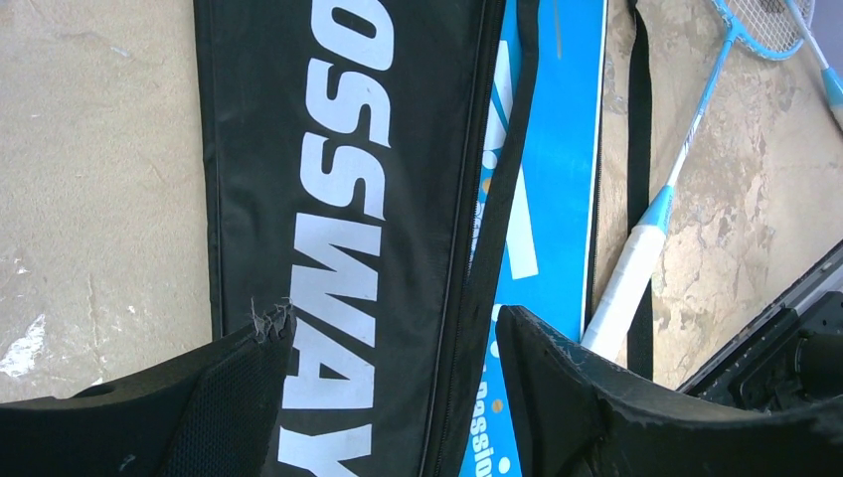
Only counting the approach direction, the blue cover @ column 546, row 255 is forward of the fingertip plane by 12.1 cm.
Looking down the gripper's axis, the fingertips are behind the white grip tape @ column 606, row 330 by 7.7 cm.
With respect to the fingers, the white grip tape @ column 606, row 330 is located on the right.
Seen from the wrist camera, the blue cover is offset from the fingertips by 9.4 cm right.
